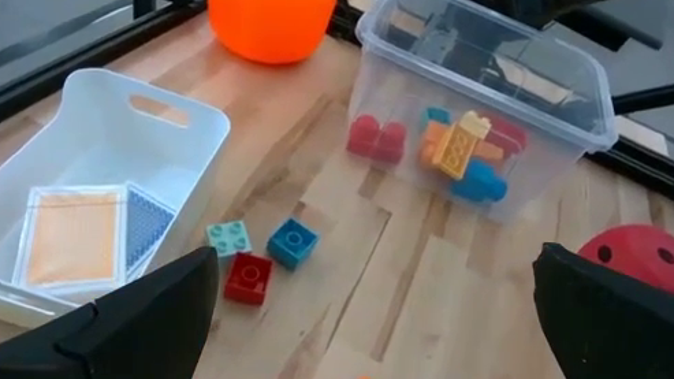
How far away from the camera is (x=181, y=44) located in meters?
0.554

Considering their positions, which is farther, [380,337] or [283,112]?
[283,112]

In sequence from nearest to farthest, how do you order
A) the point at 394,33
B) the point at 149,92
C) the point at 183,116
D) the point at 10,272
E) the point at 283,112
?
the point at 10,272 < the point at 149,92 < the point at 183,116 < the point at 283,112 < the point at 394,33

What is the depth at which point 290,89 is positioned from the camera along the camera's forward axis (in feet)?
1.817

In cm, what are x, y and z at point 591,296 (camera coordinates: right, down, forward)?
(4.8, 2.0, 8.4)

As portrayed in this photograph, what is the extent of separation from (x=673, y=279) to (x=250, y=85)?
47.5 centimetres

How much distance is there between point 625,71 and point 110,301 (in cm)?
382.6

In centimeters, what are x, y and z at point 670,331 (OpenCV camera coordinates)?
(5.1, 2.2, 6.7)

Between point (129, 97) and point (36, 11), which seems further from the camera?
point (36, 11)

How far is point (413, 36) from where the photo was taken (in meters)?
0.561

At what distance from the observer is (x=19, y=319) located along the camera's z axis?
28.4 centimetres

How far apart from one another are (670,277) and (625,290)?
39.8 centimetres

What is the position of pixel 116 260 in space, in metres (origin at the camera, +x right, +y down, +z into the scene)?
(-0.151, 0.049, 0.301)

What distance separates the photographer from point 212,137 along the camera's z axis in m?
0.379

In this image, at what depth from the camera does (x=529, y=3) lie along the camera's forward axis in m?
0.515

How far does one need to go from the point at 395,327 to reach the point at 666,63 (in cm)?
424.3

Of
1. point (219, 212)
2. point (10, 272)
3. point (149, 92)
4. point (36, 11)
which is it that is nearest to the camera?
point (10, 272)

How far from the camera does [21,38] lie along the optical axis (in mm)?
1891

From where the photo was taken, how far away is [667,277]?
38.8cm

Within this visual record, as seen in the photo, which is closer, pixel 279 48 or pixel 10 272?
pixel 10 272

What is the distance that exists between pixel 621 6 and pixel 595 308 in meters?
1.156

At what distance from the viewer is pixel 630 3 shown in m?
1.017

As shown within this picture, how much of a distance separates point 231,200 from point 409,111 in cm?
18.9
